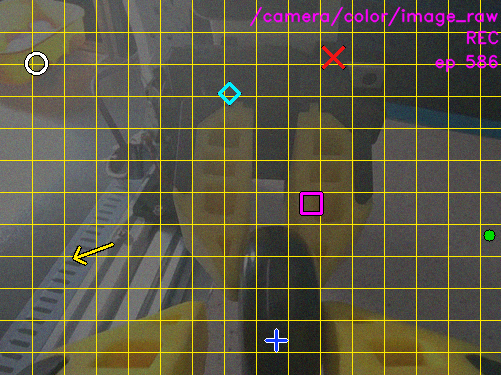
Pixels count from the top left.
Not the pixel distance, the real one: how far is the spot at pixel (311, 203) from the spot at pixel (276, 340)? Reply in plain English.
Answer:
Best guess: 4.9 centimeters.
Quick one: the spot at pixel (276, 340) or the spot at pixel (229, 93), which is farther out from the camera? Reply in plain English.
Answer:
Probably the spot at pixel (229, 93).
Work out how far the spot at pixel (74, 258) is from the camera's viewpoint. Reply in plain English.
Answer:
About 39.0 centimeters.
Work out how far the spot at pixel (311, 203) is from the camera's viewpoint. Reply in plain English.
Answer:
It's roughly 11.5 centimeters from the lens.
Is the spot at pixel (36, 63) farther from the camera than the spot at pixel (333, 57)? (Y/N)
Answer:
Y
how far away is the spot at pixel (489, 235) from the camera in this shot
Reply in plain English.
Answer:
Its depth is about 46.2 centimeters.
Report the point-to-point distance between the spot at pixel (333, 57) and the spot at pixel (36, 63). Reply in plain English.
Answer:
Around 65.7 centimeters.
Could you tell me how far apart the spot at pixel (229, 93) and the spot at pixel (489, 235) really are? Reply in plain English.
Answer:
It comes to 47.7 centimeters.
